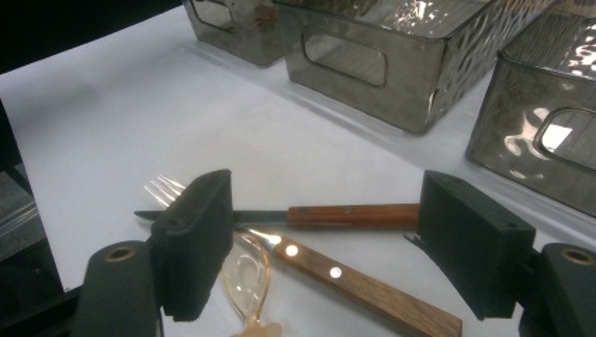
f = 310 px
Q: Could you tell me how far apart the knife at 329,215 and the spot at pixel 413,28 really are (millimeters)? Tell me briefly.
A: It comes to 272 millimetres.
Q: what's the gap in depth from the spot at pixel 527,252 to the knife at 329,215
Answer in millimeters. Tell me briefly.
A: Depth difference is 115 millimetres.
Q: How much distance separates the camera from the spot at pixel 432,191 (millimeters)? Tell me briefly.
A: Estimated at 92 millimetres.
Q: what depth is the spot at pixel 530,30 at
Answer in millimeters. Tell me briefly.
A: The depth is 172 millimetres.
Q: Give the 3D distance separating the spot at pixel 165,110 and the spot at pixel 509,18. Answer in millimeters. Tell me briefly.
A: roughly 314 millimetres
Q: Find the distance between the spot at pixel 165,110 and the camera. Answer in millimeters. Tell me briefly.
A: It's 305 millimetres away.
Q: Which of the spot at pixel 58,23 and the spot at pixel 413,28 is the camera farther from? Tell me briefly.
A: the spot at pixel 58,23
